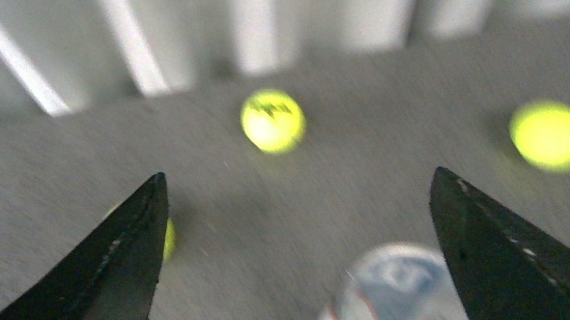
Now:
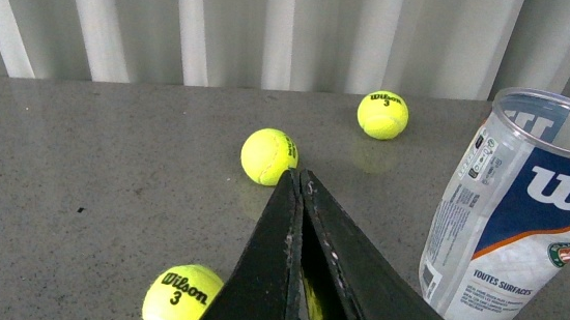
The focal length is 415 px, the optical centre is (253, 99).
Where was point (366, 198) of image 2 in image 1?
[261, 248]
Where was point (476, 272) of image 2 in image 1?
out of view
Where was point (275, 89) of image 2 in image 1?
[153, 93]
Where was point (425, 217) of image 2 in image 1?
[326, 261]
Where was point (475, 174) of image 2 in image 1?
out of view
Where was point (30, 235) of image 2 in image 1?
out of view
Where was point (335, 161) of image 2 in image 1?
[225, 197]
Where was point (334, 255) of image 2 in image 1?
on the gripper
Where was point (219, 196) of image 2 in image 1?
hidden
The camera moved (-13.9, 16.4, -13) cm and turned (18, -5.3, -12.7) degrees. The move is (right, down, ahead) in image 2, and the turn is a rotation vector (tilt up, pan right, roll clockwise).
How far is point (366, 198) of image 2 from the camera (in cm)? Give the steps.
Match in image 1: (261, 248)
Lens distortion: small
Without the rotation = (261, 248) rotated by (-18, 5.3, 12.7) degrees = (249, 422)
Disparity in y = 422 - 198 = 224 px
Pixels from centre = 422 - 99 = 323 px
Depth = (focal length × move down - pixels from centre × move ahead) / disparity = (415 × 16.4 - 323 × (-13)) / 224 = (6806 - (-4199)) / 224 = 11005 / 224 = 49.1 cm
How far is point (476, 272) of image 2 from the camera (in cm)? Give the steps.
Match in image 1: out of view, so can't triangulate
Depth by eye ≈ 30.9 cm
